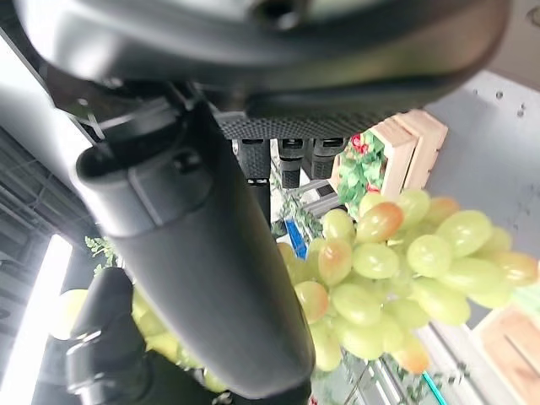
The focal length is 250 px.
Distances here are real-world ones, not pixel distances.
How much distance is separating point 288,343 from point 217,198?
0.052 metres

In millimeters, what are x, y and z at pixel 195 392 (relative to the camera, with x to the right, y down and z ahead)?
(-42, 103, 143)

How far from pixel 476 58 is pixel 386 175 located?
2.049ft

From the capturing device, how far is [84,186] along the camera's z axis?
53 millimetres

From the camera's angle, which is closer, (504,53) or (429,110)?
(504,53)

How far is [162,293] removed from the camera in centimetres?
6.2

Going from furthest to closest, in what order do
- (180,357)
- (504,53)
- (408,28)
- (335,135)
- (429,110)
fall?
(429,110)
(504,53)
(180,357)
(335,135)
(408,28)

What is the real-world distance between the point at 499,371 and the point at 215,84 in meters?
0.746

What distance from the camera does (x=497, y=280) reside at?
0.125 metres

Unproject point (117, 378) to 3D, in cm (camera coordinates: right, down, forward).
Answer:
(-7.3, 8.1, 12.2)

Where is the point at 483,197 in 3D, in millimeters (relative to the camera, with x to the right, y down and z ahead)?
(449, -28, 532)

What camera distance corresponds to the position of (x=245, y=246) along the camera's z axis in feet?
0.219

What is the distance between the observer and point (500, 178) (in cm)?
48.0

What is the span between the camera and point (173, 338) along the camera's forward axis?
13.9 centimetres

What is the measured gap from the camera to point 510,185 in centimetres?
46.7

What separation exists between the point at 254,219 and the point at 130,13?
0.048 metres

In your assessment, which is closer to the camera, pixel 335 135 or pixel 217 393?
pixel 335 135

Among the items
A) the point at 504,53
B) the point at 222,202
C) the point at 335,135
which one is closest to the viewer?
the point at 222,202

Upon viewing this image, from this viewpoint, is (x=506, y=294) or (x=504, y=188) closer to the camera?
(x=506, y=294)

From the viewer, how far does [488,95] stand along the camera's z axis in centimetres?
44.5

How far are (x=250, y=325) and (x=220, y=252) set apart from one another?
0.082 ft

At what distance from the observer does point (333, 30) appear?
4.0 cm

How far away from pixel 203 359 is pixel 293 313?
29 millimetres
